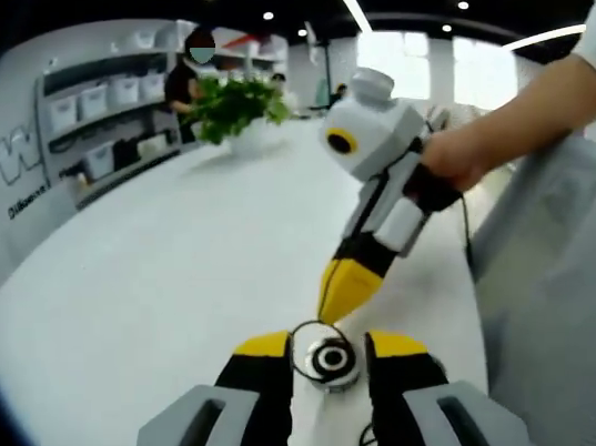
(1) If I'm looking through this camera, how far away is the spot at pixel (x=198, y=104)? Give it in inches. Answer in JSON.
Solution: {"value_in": 26.6}
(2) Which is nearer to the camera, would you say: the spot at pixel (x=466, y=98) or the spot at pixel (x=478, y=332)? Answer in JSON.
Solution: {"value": "spot at pixel (x=478, y=332)"}
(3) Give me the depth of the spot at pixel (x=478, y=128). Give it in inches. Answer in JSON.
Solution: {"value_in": 6.1}
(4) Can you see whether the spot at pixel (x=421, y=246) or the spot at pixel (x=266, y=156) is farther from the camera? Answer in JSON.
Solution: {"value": "spot at pixel (x=266, y=156)"}
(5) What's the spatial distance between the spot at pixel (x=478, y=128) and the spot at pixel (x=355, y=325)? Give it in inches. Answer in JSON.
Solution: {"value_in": 8.3}
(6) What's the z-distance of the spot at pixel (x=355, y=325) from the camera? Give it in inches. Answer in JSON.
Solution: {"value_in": 7.3}
